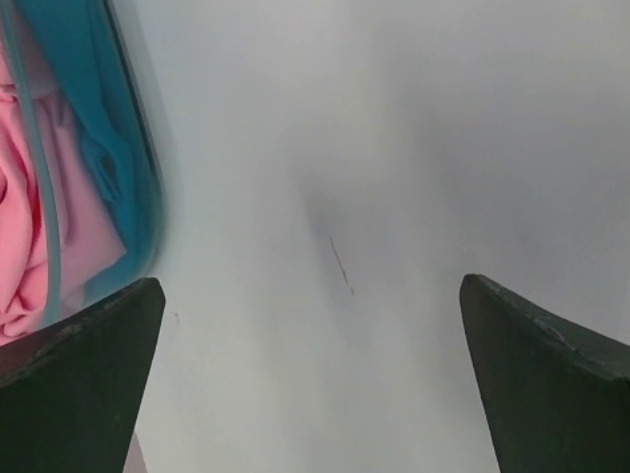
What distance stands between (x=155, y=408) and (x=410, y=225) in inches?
9.61

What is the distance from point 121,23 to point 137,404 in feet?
0.834

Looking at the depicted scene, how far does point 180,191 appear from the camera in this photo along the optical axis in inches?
11.31

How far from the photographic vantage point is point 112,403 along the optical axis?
0.376ft

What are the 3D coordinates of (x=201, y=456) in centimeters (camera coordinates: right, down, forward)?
(-6.8, 13.1, 31.3)

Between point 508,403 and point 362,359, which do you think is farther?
point 362,359

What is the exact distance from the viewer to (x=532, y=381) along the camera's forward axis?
0.103m

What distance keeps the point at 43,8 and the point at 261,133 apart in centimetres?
14.1

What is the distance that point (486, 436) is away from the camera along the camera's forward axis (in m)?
0.177

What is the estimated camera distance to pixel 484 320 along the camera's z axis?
131 mm

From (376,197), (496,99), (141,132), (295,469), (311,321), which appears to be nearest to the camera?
(496,99)

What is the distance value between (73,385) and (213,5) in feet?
0.668

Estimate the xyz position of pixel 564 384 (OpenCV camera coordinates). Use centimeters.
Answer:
(4.3, 2.6, 9.0)

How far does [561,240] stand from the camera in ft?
0.494

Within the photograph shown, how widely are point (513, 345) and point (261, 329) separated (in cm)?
16.0

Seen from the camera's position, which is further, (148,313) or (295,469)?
(295,469)

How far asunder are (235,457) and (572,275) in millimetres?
212

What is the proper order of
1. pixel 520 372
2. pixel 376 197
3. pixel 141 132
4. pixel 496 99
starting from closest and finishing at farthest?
pixel 520 372
pixel 496 99
pixel 376 197
pixel 141 132

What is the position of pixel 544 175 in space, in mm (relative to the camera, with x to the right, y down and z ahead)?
(67, -18, 151)

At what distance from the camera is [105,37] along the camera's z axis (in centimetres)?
29.6

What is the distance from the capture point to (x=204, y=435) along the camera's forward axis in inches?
12.06

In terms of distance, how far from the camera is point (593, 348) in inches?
3.60
